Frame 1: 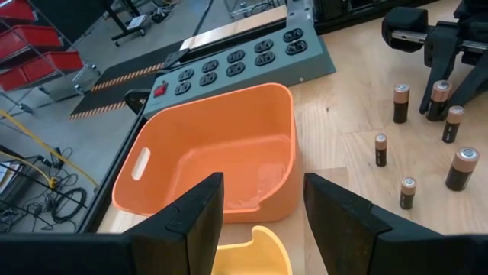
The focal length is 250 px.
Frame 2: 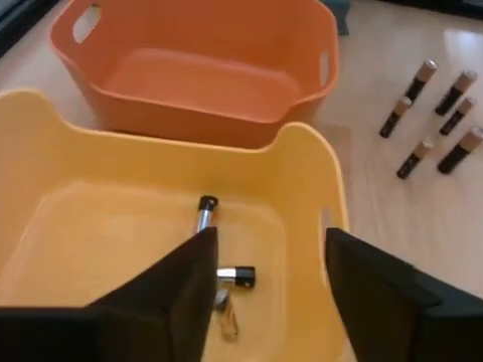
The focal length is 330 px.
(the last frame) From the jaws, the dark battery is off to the right as seen in the photo.
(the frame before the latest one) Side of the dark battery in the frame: right.
